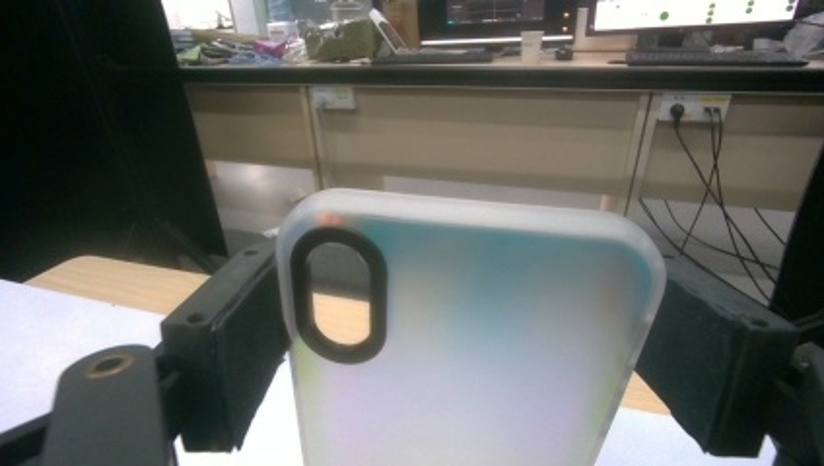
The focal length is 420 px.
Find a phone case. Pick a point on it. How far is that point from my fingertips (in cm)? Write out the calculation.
Where the fingertips would meet: at (445, 258), depth ≈ 11.2 cm
Phone case: at (515, 288), depth ≈ 7.7 cm
Ahead = object depth - fingertip depth = 7.7 - 11.2 = -3.5 cm
Right of the fingertips ≈ 1.0 cm
Down from the fingertips ≈ 0.3 cm
Distance = sqrt(ahead^2 + right^2 + down^2) = sqrt((-3.5)^2 + 1.0^2 + 0.3^2) = 3.7 cm
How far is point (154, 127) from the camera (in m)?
1.316
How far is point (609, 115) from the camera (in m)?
1.364
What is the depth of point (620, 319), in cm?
7.7
